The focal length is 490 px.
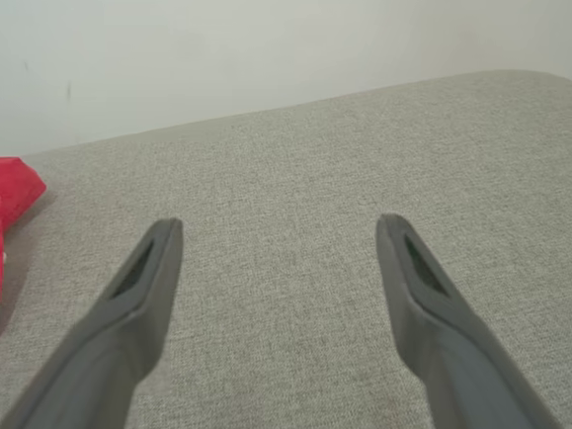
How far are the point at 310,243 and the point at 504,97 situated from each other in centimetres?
24.7

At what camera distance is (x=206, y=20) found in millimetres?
530

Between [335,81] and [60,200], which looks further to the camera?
[335,81]

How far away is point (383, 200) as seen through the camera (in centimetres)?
27.7

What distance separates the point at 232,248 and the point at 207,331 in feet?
0.179

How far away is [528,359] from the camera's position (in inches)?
7.26

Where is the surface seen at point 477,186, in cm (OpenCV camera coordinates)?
(11.2, -1.7, 28.0)

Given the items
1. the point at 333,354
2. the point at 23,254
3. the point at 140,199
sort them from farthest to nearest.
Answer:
the point at 140,199, the point at 23,254, the point at 333,354

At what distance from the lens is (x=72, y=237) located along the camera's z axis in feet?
0.910

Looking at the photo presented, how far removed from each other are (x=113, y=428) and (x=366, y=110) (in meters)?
0.359

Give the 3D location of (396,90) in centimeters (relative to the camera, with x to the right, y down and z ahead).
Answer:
(10.1, -11.4, 44.1)

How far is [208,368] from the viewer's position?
0.196m

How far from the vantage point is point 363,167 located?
31.1 cm

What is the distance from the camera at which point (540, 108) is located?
371 mm

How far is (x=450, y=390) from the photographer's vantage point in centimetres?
7.2

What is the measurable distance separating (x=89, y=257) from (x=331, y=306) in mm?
135

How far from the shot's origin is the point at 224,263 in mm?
245

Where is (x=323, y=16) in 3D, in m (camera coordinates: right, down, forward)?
(0.042, -0.222, 0.543)

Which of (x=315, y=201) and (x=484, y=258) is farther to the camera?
(x=315, y=201)

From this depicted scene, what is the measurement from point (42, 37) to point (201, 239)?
1.264 ft

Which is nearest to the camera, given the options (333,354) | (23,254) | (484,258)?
(333,354)

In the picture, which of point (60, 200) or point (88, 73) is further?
point (88, 73)

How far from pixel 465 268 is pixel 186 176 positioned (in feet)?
0.615
